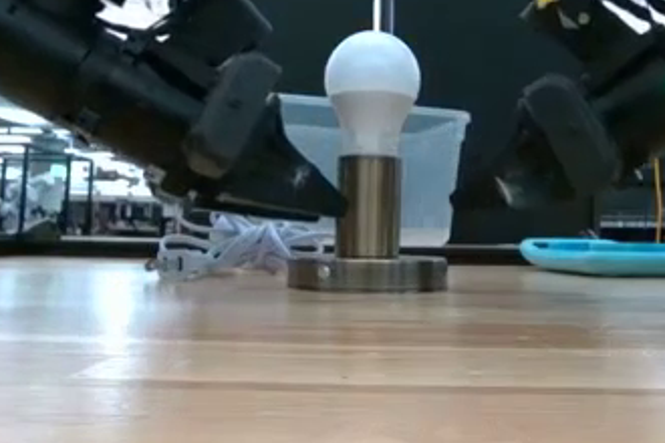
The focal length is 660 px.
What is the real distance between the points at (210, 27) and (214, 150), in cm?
10.3
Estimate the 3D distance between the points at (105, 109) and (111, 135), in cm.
1.5
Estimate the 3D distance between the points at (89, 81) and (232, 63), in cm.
8.4
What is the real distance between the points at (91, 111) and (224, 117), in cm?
8.7
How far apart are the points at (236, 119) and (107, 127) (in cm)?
8.9
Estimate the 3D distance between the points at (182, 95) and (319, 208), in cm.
9.4
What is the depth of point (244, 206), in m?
0.40
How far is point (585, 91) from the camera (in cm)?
29.2
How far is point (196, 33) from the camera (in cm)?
35.1
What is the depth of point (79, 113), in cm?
32.2
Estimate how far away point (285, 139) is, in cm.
34.7
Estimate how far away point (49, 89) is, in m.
0.32
